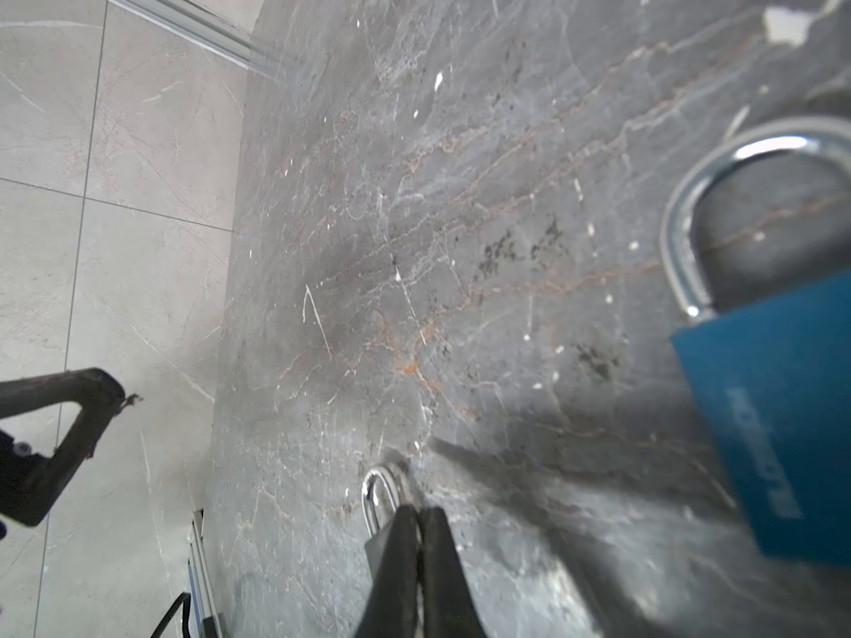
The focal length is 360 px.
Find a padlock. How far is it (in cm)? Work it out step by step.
Location: (820, 372)
Endpoints: (806, 117), (806, 558)
Span in the image = 558 - 117 = 441 px
True span ~ 6.2 cm
Depth = focal length * true span / span in the image = 360 * 6.2 / 441 = 5.1 cm
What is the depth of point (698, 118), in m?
0.075
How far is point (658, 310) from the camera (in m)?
0.078
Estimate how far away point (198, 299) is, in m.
0.585
